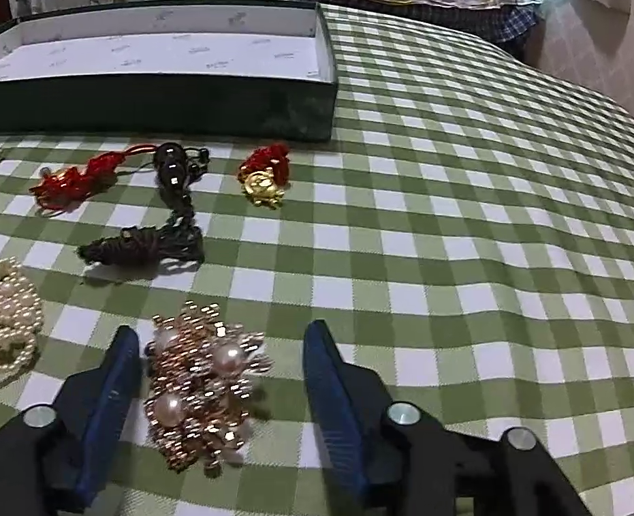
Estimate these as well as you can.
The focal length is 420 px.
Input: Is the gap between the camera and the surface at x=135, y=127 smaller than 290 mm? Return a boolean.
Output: True
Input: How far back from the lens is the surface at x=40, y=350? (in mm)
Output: 113
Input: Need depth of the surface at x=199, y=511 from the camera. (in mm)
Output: 90
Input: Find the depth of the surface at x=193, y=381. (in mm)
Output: 108
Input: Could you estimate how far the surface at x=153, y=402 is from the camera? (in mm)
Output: 106
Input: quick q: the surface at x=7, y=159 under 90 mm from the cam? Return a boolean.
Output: False
